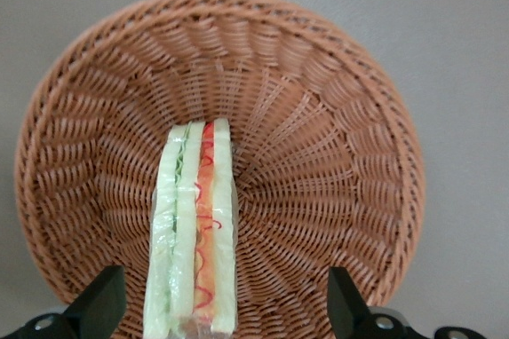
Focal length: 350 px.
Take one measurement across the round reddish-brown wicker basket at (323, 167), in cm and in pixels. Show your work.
Physical span ~ 28.7 cm
Edge pixels: (15, 179), (423, 179)
Apparent span = 423 - 15 = 408 px
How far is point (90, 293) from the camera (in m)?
0.12
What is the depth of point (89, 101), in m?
0.25
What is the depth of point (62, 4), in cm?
27.1
